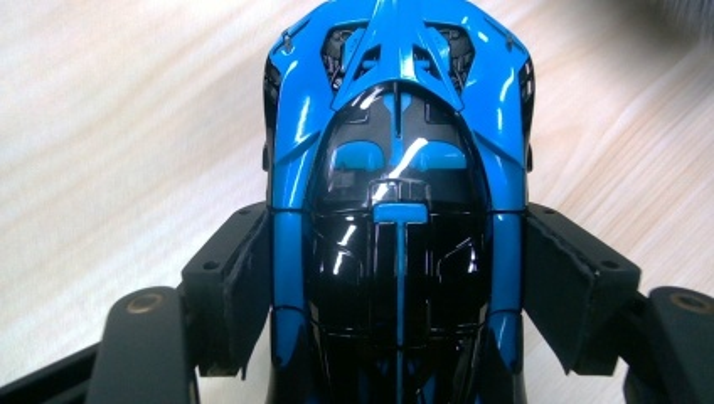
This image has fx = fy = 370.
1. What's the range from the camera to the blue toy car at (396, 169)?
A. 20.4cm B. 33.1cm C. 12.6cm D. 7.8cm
D
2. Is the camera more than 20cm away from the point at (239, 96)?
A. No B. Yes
A
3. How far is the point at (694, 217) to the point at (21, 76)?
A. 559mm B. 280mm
B
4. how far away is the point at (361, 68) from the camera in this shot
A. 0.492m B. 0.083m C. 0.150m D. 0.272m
B
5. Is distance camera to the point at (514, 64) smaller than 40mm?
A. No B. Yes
A
